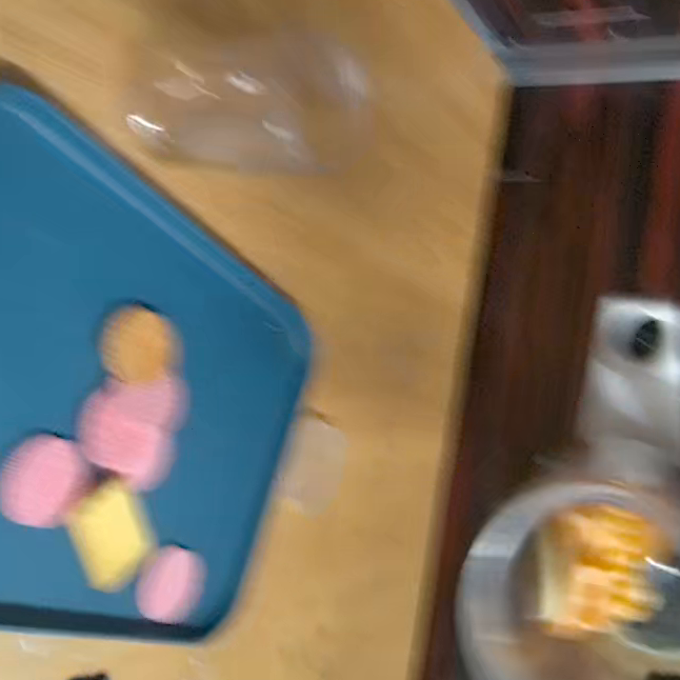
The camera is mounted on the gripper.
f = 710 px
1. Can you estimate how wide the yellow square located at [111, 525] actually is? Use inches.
Maybe 1.6 in.
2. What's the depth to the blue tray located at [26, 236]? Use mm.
345 mm from the camera.
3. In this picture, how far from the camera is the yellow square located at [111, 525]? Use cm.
That's 39.4 cm.
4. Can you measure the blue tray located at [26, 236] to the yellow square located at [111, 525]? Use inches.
I get 6.1 in.
